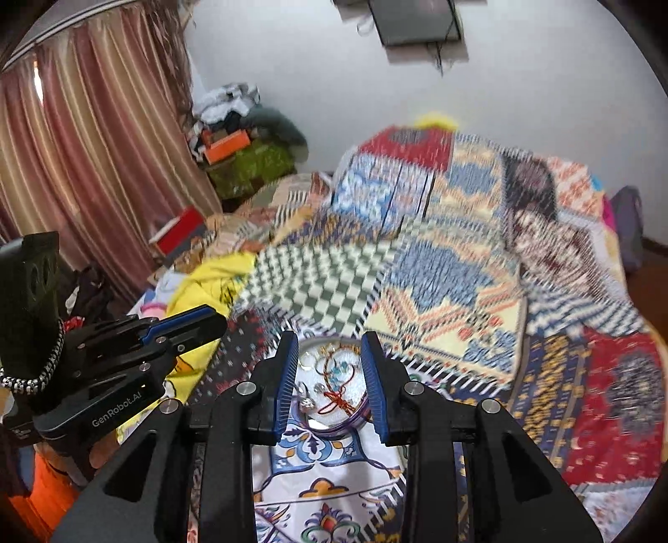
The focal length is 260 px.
Looking at the spot at 315,333 and the spot at 311,232, what sits nearer the lens is the spot at 315,333.
Judging by eye, the spot at 537,201 is 16 inches from the camera.
Given the spot at 502,412 and the spot at 218,213, the farther one from the lens is the spot at 218,213.
The camera depth at the spot at 120,196 is 49 inches.
